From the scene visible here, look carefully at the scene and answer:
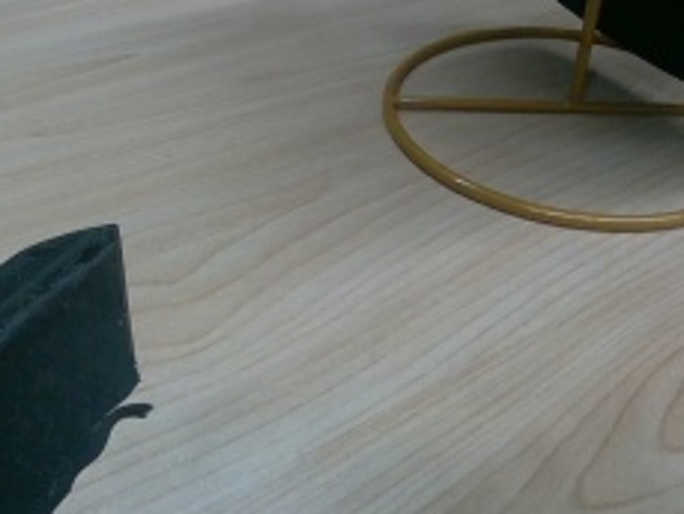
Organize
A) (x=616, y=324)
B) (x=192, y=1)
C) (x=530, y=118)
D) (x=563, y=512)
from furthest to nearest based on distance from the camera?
(x=192, y=1), (x=530, y=118), (x=616, y=324), (x=563, y=512)

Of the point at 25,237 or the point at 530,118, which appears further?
the point at 530,118

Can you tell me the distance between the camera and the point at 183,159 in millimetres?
252

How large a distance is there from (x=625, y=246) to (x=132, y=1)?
0.303 meters

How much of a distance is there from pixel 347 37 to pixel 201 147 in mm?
118

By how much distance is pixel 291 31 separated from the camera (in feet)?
1.113

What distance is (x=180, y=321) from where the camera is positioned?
192mm

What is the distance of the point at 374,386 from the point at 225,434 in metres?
0.040

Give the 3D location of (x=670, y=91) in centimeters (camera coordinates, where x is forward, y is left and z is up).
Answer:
(28.5, -15.0, 7.6)

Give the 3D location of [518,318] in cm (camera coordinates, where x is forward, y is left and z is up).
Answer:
(18.8, -5.2, -1.8)

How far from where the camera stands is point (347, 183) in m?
0.239

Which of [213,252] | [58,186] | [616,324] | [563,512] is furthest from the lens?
[58,186]

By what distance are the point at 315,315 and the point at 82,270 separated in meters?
0.117

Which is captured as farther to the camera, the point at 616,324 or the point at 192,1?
the point at 192,1

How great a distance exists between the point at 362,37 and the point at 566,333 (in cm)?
20.8

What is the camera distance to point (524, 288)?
0.197 meters

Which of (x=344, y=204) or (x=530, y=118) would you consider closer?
(x=344, y=204)

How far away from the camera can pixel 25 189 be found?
0.789 ft

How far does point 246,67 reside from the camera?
1.014 feet

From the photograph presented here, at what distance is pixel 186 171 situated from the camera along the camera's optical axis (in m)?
0.247

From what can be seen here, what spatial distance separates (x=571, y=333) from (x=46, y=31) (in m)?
0.306

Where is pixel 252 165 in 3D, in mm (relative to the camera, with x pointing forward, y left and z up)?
(248, 34, 35)

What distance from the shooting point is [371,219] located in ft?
0.733
